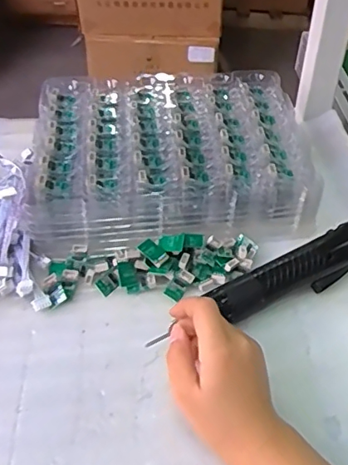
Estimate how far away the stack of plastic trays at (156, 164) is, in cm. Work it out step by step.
Opposite edges: (26, 205), (321, 177)
Physical size ≈ 32.7 cm
Size in the image = √((321 − 26)² + (205 − 177)²) = 296 px
Focal length ≈ 510 px
Distance = focal length × physical size ÷ size in the image = 510 × 32.7 ÷ 296 = 56.3 cm
